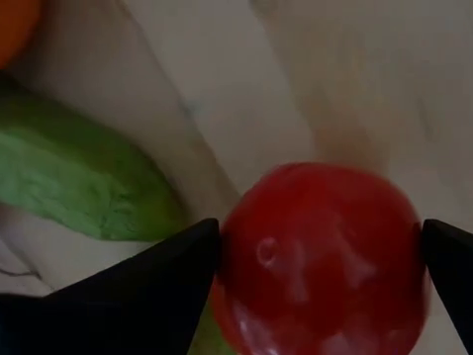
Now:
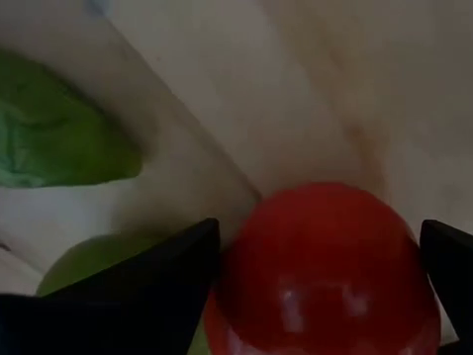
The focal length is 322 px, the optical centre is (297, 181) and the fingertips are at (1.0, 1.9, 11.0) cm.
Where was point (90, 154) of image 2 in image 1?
[158, 219]
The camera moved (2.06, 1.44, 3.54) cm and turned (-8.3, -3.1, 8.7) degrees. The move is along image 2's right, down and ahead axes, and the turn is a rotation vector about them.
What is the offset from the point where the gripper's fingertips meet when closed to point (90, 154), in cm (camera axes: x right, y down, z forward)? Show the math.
Match in image 1: (158, 219)
Lens distortion: small
With the camera's turn undone = (158, 219) rotated by (8.3, 3.1, -8.7) degrees = (183, 191)
Shift in x = 183 − 90 = 93 px
Pixels from centre = 183 − 297 = -114 px
Depth = (focal length × move right − pixels from centre × move ahead) / shift = (322 × 2.06 − (-114) × 3.54) / 93 = (663.32 − (-403.56)) / 93 = 1066.88 / 93 = 11.5 cm
Right of the camera = (x − centre x) × depth / focal length = (90 − 297) × 11.5 / 322 = -7.4 cm
Down from the camera = (y − centre y) × depth / focal length = (154 − 181) × 11.5 / 322 = -1.0 cm
From the fingertips = (right, down, depth) − fingertips = (-7.4, -1.0, 11.5) − (1.0, 1.9, 11.0) = (-8.4, -2.9, 0.5) cm
Between the fingers? no
